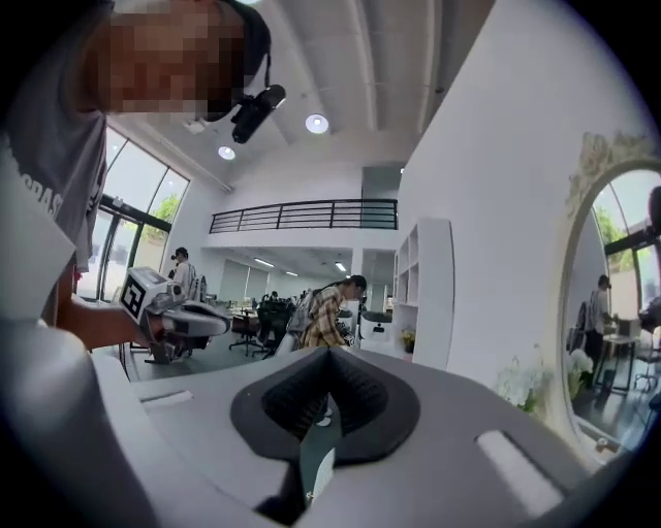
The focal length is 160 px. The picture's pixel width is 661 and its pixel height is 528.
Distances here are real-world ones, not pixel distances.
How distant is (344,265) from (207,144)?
602.6 cm

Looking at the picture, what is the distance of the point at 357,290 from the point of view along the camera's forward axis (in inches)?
54.70

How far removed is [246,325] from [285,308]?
1012 mm

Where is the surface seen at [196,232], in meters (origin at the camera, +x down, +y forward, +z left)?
(-1.092, 3.851, 4.087)

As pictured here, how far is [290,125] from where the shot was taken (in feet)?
11.59

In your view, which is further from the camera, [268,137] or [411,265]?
[268,137]

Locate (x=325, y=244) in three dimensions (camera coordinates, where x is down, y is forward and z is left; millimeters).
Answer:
(-525, 3487, 116)

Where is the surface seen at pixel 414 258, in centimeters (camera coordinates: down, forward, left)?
(-8.6, 126.1, -72.5)

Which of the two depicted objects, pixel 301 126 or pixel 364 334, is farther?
pixel 301 126

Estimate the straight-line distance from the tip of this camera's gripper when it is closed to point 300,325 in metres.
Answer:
1.35

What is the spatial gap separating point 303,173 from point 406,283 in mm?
4247

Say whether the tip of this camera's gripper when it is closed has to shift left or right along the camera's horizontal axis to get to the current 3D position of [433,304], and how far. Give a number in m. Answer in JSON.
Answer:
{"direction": "right", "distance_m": 0.687}

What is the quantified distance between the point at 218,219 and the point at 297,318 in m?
4.96

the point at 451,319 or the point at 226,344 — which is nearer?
the point at 451,319

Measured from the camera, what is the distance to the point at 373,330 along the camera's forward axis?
2.19 metres

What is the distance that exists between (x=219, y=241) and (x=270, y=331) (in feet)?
11.66

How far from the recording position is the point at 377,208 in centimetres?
360.1

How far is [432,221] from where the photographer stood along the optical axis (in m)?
1.03

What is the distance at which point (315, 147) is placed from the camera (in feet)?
13.20

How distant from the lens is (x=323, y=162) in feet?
13.03

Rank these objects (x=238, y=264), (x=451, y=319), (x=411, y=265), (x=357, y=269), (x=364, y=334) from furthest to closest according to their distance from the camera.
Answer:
(x=238, y=264) → (x=357, y=269) → (x=364, y=334) → (x=411, y=265) → (x=451, y=319)

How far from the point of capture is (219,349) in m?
2.21

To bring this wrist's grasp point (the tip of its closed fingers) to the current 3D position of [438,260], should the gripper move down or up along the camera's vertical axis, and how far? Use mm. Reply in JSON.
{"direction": "up", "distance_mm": 108}

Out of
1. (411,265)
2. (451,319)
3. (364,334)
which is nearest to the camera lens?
(451,319)

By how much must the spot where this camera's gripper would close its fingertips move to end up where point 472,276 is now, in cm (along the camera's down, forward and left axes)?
(-0.4, 59.8, -80.4)

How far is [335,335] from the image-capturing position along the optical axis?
1143 mm

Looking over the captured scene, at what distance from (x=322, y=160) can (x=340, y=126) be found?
4.005 feet
